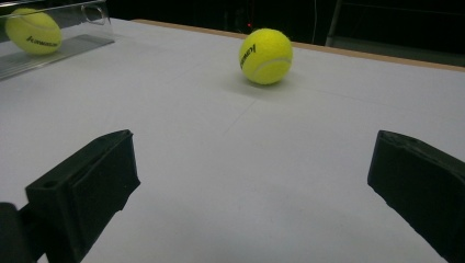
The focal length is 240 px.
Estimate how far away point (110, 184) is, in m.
0.073
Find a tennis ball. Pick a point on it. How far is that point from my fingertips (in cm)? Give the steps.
Where the fingertips would meet: pixel (250, 149), depth ≈ 11.2 cm
Tennis ball: pixel (265, 52), depth ≈ 26.1 cm
Forward = object depth - fingertip depth = 26.1 - 11.2 = 14.9 cm
Right of the fingertips ≈ 2.9 cm
Down from the fingertips ≈ -9.6 cm
Straight-line distance = √(forward² + right² + down²) = √(14.9² + 2.9² + (-9.6)²) = 18.0 cm
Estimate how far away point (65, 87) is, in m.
0.300
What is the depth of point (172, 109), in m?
0.259
